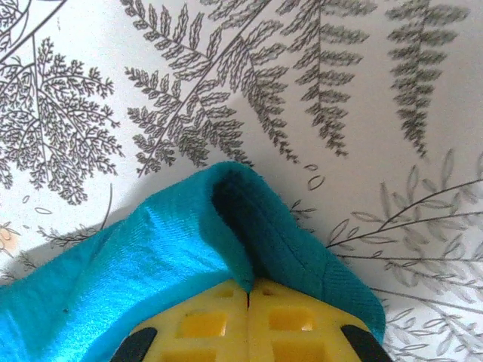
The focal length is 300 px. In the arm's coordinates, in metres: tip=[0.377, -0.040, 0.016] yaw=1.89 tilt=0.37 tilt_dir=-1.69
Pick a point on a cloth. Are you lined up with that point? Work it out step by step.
Cloth: at (216, 226)
Spot straight below the gripper: (252, 284)
Gap right in the picture ~ -0.006 m
Gap up in the picture ~ 0.025 m
Picture right, in the arm's axes = (cos(yaw), sin(yaw)) = (cos(1.89), sin(1.89)) = (-0.314, 0.949)
Picture up, in the arm's axes = (-sin(yaw), cos(yaw)) = (-0.949, -0.314)
Move = gap right * picture right + gap up * picture up = -0.006 * (-0.314, 0.949) + 0.025 * (-0.949, -0.314) = (-0.022, -0.014) m
Goal = tip + move = (0.377, -0.040) + (-0.022, -0.014) = (0.355, -0.054) m
Length of the move = sqrt((-0.022)**2 + (-0.014)**2) = 0.026 m
Lined up (within 0.02 m)? 0.026 >= 0.02, so no
